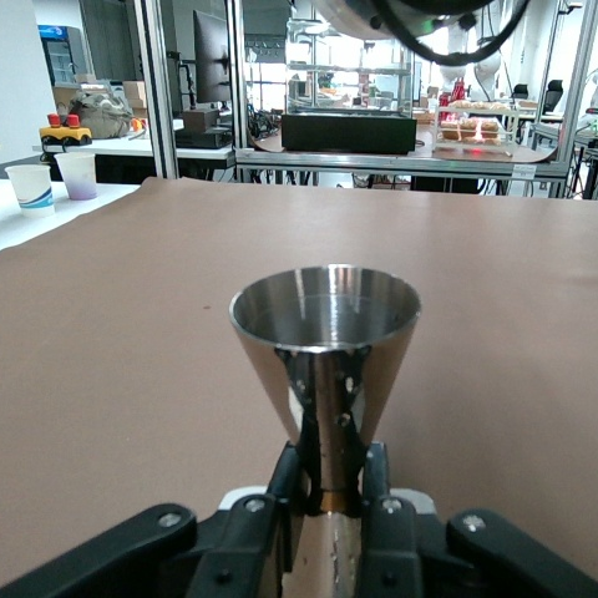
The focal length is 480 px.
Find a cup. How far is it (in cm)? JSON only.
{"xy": [30, 180], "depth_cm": 85.4}
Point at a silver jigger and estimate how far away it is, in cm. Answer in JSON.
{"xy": [327, 330], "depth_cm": 14.2}
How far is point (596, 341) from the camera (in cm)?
49.7
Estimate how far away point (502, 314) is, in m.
0.549
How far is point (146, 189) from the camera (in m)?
1.049
